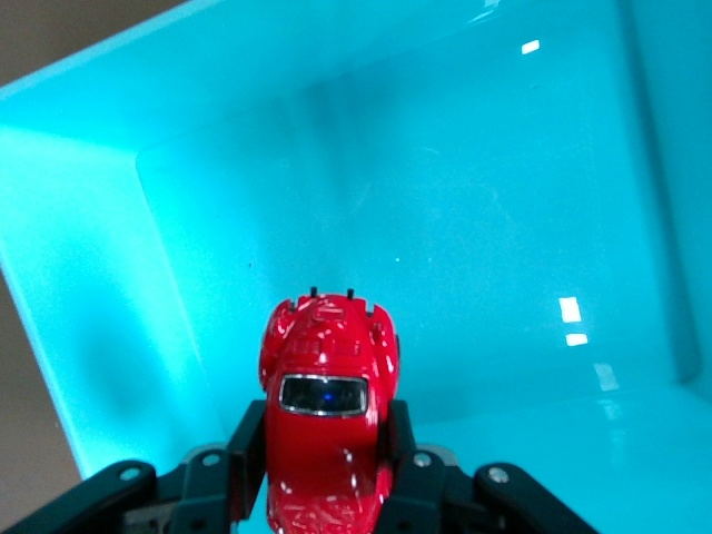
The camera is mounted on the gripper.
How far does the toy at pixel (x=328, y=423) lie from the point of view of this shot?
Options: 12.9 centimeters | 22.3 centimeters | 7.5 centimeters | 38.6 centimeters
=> 12.9 centimeters
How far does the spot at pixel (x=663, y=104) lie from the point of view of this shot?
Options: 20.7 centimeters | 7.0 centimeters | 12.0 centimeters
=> 20.7 centimeters
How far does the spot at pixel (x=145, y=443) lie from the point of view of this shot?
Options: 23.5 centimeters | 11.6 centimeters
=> 23.5 centimeters
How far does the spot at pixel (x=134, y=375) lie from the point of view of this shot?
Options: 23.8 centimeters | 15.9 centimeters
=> 23.8 centimeters
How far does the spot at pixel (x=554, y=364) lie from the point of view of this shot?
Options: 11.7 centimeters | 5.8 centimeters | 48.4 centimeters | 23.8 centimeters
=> 23.8 centimeters
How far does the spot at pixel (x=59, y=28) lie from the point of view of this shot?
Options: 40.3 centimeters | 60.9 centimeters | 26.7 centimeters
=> 26.7 centimeters
